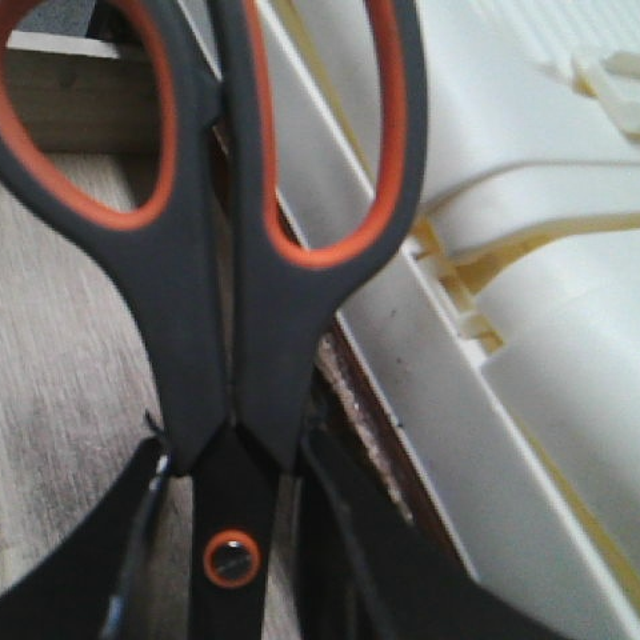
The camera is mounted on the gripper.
distance from camera to the scissors, in millimetres? -> Around 101mm
